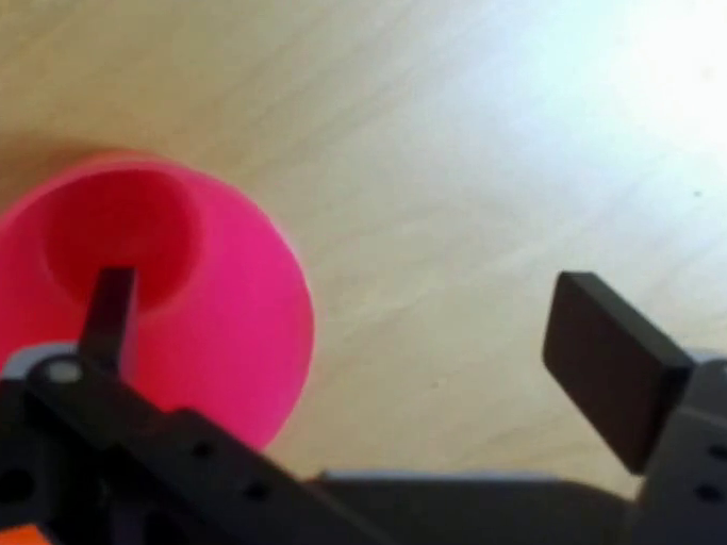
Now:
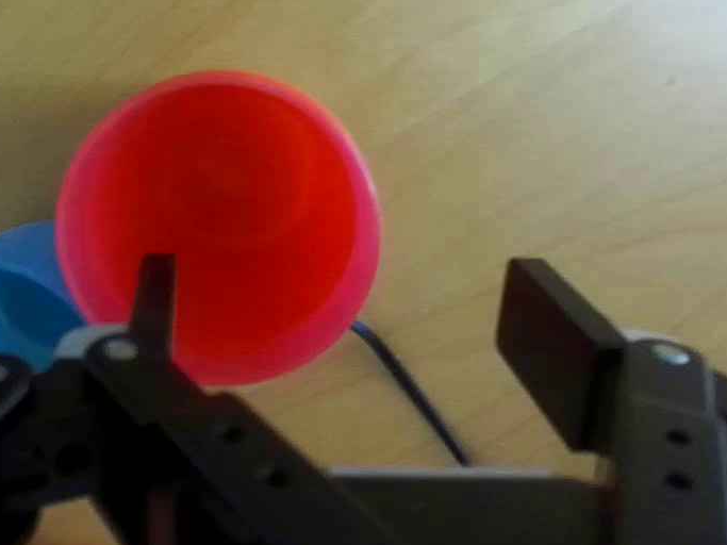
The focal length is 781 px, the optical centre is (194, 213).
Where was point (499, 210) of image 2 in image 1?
hidden
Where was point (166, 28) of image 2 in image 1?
out of view
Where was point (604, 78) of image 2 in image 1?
[368, 382]
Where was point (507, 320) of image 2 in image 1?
on the gripper
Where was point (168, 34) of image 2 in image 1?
out of view
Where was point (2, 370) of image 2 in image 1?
on the gripper
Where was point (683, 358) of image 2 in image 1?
on the gripper
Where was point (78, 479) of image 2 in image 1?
on the gripper
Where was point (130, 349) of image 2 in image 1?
on the gripper
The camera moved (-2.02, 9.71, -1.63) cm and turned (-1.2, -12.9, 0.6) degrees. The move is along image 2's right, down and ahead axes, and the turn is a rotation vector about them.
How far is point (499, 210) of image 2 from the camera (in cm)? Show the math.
Match in image 1: hidden, so can't triangulate
Depth ≈ 27.9 cm
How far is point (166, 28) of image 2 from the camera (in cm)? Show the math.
Match in image 1: out of view, so can't triangulate
Depth ≈ 27.4 cm
